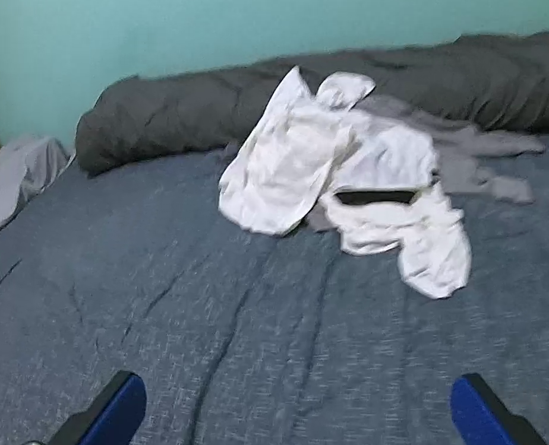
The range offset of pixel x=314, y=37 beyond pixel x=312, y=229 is 17.1 inches.
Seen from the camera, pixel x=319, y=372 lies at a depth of 14.7 inches.
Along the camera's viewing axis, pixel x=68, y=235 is 32.1 inches out.
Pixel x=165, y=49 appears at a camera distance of 46.0 inches.
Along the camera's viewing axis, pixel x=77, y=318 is 21.2 inches out.
